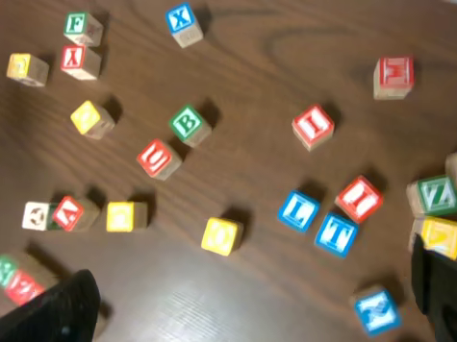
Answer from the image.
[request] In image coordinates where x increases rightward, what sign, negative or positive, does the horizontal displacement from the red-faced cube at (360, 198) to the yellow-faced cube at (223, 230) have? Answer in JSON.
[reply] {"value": "negative"}
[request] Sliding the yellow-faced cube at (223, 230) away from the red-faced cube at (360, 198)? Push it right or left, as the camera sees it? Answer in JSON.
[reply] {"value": "left"}
